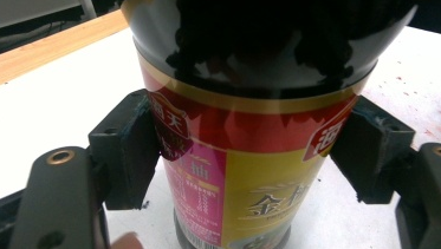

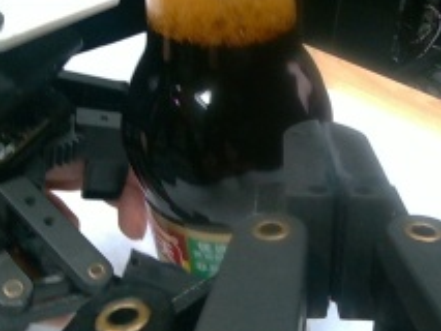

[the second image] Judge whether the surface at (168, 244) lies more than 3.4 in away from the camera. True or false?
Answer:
true
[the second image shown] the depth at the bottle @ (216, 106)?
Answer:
Its depth is about 4.7 in.
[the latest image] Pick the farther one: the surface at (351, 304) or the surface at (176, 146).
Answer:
The surface at (176, 146) is deeper.
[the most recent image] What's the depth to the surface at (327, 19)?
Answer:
Roughly 58.8 in from the viewpoint.
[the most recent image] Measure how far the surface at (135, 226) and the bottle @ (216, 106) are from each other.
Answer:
Close to 4.7 in.
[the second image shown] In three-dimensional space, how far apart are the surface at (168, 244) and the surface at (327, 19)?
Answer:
It's about 58.9 in.
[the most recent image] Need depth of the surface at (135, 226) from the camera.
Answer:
About 8.8 in from the camera.
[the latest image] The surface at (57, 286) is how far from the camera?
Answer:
5.7 in, roughly.
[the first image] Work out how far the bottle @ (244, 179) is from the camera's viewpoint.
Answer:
I'd say 3.0 in.
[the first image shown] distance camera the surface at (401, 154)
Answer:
About 3.0 in from the camera.
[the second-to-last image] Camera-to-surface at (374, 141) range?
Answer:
Around 3.1 in.
